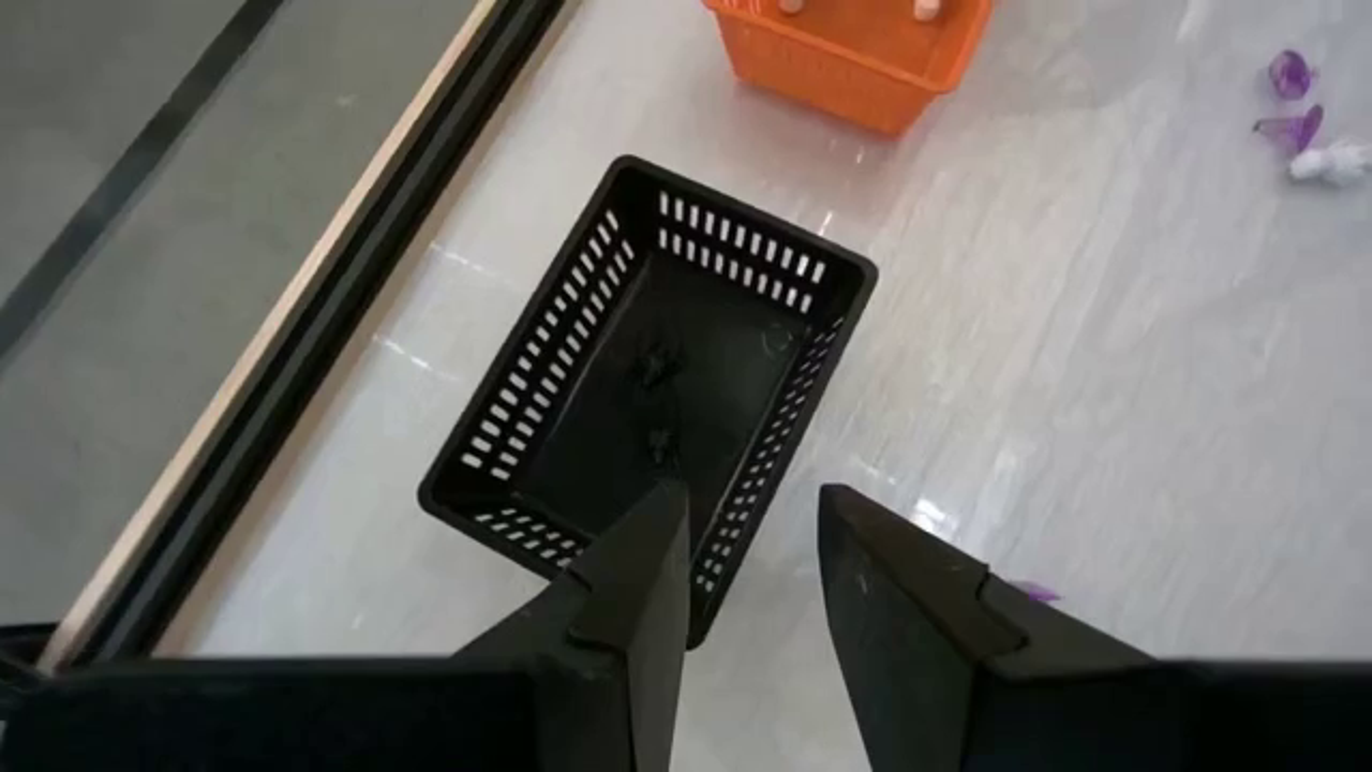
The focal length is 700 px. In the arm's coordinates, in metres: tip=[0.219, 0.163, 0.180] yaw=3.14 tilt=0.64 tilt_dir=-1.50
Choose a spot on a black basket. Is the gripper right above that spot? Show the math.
Black basket: at (560, 354)
Going straight down, the gripper lands at: (747, 560)
Offset right in the picture ≈ -0.075 m
Offset up in the picture ≈ 0.085 m
Picture right, in the arm's axes = (cos(yaw), sin(yaw)) = (cos(3.14), sin(3.14)) = (-1.000, 0.002)
Picture up, in the arm's axes = (-sin(yaw), cos(yaw)) = (-0.002, -1.000)
Move = offset right × picture right + offset up × picture up = -0.075 × (-1.000, 0.002) + 0.085 × (-0.002, -1.000) = (0.075, -0.085) m
Goal = tip + move = (0.219, 0.163) + (0.075, -0.085) = (0.294, 0.078) m
Length of the move = √(0.075² + (-0.085)²) = 0.113 m
Lined up (within 0.02 m)? 0.113 ≥ 0.02, so no
